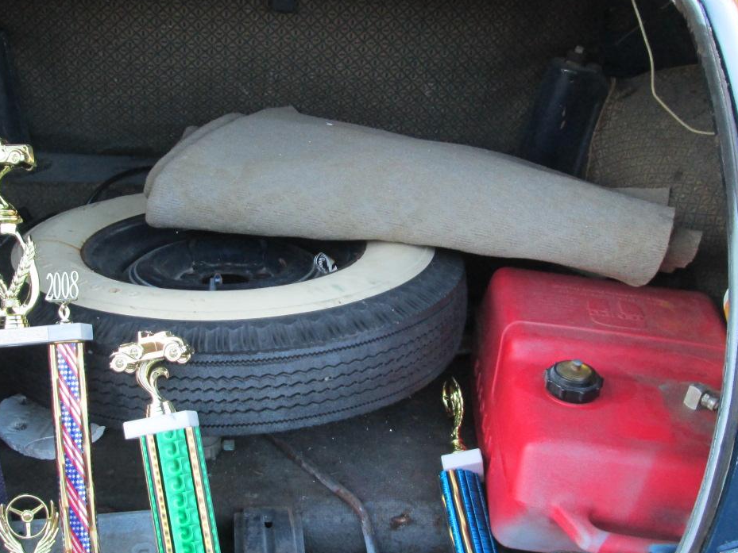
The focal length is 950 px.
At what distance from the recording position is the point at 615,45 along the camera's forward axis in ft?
6.95

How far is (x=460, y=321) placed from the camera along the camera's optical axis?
1.64 meters

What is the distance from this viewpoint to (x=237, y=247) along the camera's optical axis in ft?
6.17

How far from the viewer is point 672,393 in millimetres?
1422

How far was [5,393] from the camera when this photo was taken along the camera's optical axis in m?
1.68

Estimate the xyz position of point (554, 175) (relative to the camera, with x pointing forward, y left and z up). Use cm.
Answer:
(181, -34, 19)

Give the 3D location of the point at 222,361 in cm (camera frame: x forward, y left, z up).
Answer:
(133, 21, -12)

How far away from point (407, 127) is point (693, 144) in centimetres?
62

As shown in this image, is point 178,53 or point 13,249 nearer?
point 13,249

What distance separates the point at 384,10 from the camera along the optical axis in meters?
2.07

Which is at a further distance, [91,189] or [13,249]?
[91,189]

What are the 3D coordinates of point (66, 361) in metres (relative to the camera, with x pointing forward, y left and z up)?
(1.24, 0.41, -0.11)

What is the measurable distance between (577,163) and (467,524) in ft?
3.38

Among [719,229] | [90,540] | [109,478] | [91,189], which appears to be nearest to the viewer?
[90,540]

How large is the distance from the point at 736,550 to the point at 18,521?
0.95 metres

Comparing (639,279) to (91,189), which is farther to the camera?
(91,189)

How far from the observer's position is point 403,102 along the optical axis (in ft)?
7.13

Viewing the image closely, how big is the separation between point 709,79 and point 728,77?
2 cm

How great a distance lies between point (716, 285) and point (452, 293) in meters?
0.53

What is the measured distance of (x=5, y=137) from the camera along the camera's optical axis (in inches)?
81.7

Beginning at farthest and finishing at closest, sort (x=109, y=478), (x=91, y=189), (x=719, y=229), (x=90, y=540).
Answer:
1. (x=91, y=189)
2. (x=719, y=229)
3. (x=109, y=478)
4. (x=90, y=540)

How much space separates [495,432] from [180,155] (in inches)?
30.2

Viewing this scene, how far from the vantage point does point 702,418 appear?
54.1 inches
